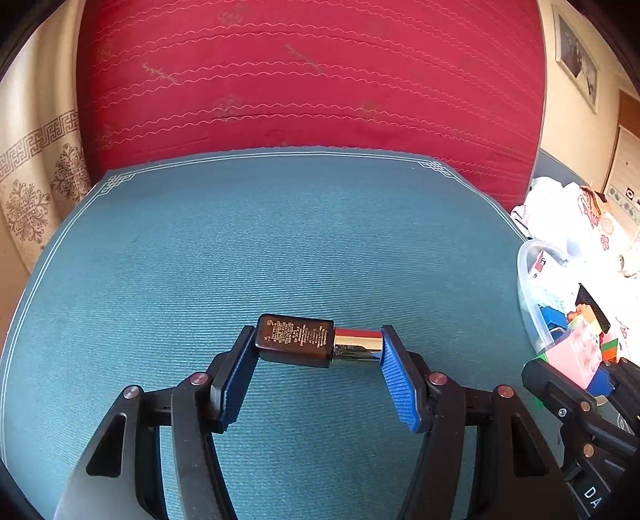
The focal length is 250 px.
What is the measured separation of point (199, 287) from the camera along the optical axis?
187 millimetres

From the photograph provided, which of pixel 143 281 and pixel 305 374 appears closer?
pixel 305 374

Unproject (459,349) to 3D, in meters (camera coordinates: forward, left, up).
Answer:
(0.164, -0.114, -0.065)

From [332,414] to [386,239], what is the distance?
0.608ft

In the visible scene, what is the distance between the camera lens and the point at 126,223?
0.244m

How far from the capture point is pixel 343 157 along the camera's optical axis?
0.432 meters

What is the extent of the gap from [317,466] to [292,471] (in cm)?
1.5

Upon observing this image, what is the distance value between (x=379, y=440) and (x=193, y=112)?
0.593 metres

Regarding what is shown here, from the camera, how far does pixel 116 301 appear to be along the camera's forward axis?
0.536ft

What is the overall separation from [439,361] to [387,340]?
8.7 centimetres

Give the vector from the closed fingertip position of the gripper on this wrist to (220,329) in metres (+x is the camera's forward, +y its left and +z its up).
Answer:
(0.033, 0.068, -0.010)

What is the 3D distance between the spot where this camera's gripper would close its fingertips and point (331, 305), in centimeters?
5.9

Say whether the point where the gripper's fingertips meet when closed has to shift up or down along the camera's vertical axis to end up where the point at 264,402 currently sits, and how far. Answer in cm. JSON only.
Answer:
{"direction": "down", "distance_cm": 4.7}

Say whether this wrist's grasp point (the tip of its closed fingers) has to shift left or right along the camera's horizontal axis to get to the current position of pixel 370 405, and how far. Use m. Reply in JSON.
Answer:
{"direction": "right", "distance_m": 0.034}

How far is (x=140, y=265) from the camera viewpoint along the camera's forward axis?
19.7 centimetres

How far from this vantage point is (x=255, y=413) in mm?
125

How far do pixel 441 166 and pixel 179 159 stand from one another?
1.864 ft

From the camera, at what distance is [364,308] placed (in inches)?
7.42

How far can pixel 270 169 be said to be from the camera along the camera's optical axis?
36.2 centimetres

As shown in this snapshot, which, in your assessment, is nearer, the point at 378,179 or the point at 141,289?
the point at 141,289

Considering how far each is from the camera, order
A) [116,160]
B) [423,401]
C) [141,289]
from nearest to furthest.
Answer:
[423,401] → [141,289] → [116,160]

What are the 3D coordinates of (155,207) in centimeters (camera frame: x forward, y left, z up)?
(27.1, 21.4, 8.1)

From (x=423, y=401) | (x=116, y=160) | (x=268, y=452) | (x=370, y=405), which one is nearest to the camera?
(x=423, y=401)

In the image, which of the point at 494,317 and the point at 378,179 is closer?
the point at 494,317

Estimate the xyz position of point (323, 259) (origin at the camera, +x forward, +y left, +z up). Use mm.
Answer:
(225, -6, 8)

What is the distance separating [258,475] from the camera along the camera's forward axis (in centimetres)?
9.7

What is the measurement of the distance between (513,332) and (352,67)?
58.0cm
